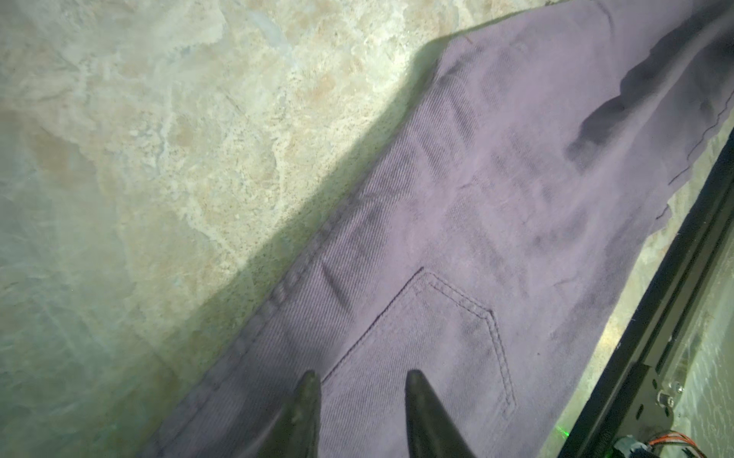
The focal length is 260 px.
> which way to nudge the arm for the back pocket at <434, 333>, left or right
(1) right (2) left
1
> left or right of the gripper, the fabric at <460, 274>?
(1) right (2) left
1
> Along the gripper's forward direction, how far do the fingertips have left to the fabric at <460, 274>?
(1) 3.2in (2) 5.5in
1
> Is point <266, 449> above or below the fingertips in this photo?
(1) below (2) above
1
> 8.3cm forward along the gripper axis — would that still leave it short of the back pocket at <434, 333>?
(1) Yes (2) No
2
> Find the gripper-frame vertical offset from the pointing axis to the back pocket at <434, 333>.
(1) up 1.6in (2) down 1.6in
2
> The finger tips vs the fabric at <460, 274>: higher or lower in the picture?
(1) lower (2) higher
1
